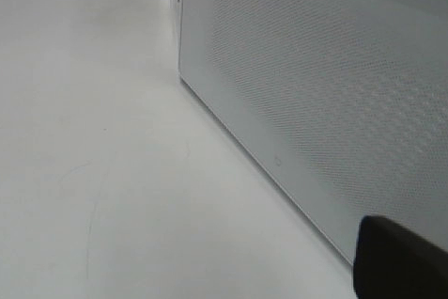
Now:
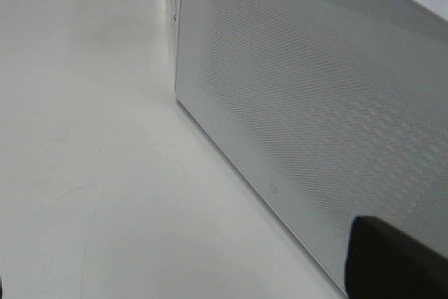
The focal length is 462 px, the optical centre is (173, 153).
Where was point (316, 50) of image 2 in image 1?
[319, 15]
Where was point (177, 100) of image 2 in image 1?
[181, 79]
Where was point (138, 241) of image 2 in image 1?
[143, 215]
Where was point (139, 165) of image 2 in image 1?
[143, 142]
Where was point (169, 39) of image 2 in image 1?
[173, 21]
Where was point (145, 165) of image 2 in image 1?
[149, 142]
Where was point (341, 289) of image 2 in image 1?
[344, 256]
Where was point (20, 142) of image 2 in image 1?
[25, 122]
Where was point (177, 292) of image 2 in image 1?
[182, 265]
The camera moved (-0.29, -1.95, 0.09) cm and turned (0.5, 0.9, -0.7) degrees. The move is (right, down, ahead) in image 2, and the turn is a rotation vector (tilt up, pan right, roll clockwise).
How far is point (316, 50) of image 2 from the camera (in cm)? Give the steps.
Same point in image 1: (319, 15)
Lens distortion: small
With the camera's turn undone = (319, 15) rotated by (-0.5, -0.9, 0.7) degrees = (312, 22)
Parallax in y = 22 - 50 = -28 px
Pixels from centre = 22 - 153 = -131 px
Depth = (focal length × move down - pixels from centre × move ahead) / parallax = (462 × (-1.95) - (-131) × 0.09) / (-28) = (-900.9 - (-11.79)) / (-28) = -889.11 / (-28) = 31.8 cm
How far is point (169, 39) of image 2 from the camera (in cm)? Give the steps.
Same point in image 1: (173, 21)
Lens distortion: small
With the camera's turn undone = (173, 21) rotated by (-0.5, -0.9, 0.7) degrees = (167, 25)
Parallax in y = 25 - 39 = -14 px
Pixels from centre = 25 - 153 = -128 px
Depth = (focal length × move down - pixels from centre × move ahead) / parallax = (462 × (-1.95) - (-128) × 0.09) / (-14) = (-900.9 - (-11.52)) / (-14) = -889.38 / (-14) = 63.5 cm
